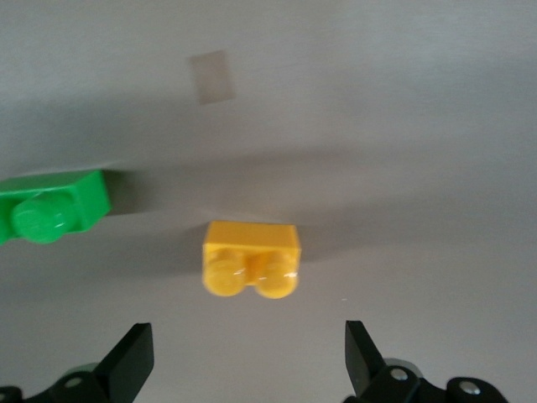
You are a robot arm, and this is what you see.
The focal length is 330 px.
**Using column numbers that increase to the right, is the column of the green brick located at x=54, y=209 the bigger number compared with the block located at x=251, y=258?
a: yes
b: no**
b

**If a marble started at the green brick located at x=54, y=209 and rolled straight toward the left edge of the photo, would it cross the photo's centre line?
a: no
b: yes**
a

